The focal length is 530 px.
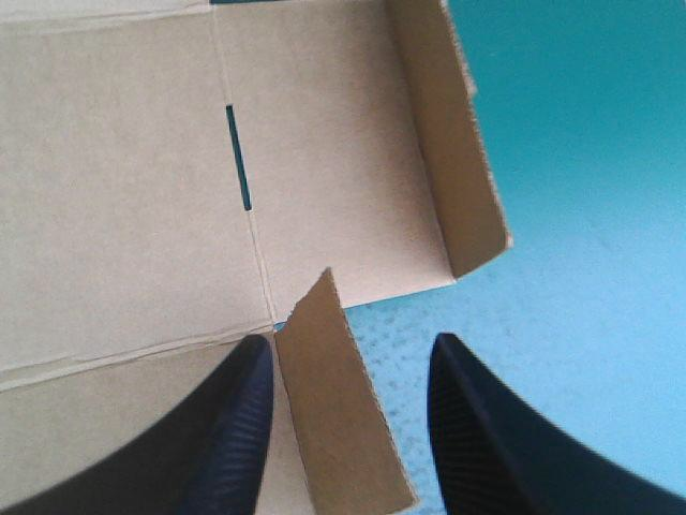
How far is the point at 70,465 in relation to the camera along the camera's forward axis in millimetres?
230

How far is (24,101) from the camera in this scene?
263mm

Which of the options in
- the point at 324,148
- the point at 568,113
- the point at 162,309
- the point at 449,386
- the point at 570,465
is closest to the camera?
the point at 570,465

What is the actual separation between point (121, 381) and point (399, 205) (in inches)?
6.51

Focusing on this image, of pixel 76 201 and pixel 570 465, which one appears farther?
pixel 76 201

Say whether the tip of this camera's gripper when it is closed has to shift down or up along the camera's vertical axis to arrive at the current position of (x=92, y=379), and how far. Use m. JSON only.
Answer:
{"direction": "down", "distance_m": 0.034}

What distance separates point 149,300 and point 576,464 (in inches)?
8.66

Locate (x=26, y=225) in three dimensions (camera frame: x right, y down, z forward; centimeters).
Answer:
(-14.7, -0.3, 24.9)

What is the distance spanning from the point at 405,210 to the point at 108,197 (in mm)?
154

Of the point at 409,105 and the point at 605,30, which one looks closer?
the point at 409,105

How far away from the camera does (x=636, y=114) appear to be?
362mm

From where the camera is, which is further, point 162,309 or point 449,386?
point 162,309

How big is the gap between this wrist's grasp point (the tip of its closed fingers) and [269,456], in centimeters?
15.3

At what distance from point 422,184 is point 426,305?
6.9cm

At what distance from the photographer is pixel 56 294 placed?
0.24 metres

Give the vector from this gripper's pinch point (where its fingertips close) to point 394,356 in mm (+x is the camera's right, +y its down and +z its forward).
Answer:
(26, 33, 154)

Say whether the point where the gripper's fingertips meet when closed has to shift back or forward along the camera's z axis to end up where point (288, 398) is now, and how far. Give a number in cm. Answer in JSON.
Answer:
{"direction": "forward", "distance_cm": 13.6}

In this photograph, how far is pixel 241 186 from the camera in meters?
0.28

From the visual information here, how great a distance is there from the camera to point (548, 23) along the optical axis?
0.36 meters

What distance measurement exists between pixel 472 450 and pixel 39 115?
0.26 meters

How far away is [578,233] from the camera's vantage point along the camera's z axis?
32.7 centimetres

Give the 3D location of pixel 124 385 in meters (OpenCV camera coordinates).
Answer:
(-0.099, 0.070, 0.242)

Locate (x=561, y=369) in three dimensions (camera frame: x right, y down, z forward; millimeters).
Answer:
(123, 77, 300)

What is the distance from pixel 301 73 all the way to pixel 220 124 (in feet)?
0.19

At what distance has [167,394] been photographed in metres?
0.25

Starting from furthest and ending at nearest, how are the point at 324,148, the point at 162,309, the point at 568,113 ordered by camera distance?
the point at 568,113
the point at 324,148
the point at 162,309

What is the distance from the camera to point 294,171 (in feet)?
0.94
